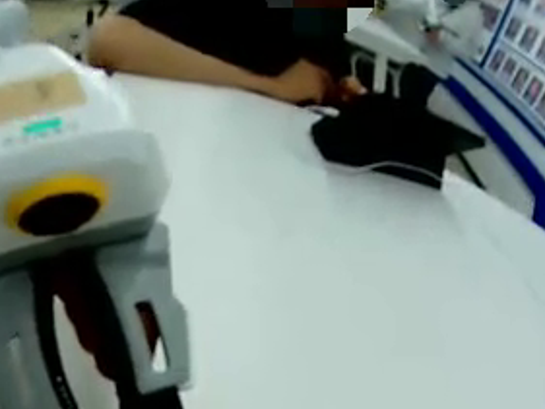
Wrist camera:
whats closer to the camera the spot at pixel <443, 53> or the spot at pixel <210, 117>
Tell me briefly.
the spot at pixel <210, 117>

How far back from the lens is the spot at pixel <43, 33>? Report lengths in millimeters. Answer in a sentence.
The camera is 2568 mm from the spot at pixel <43, 33>.

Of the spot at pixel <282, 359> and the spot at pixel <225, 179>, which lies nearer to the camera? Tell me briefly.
The spot at pixel <282, 359>, it seems.

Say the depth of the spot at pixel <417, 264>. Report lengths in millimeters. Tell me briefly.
439 mm from the camera.

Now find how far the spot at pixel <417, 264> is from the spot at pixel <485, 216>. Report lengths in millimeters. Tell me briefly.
Straight line: 301 mm.

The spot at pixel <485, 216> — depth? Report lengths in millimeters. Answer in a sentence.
That's 646 mm.

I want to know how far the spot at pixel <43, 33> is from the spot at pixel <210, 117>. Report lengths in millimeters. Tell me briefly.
Roughly 2839 mm in a straight line.

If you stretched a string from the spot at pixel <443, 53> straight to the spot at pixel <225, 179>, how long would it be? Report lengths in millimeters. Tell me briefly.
2202 mm

